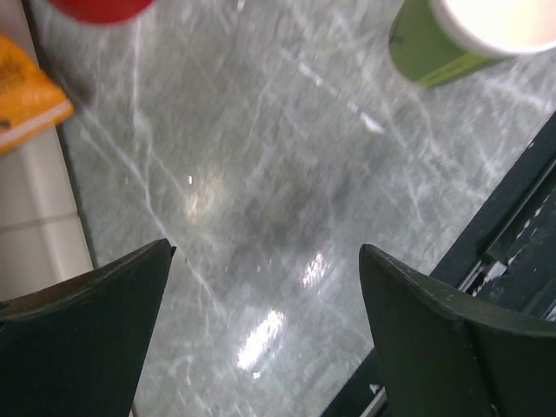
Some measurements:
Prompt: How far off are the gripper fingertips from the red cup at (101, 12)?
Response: about 22.5cm

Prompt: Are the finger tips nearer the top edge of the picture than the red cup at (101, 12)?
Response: no

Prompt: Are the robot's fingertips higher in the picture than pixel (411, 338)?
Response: yes

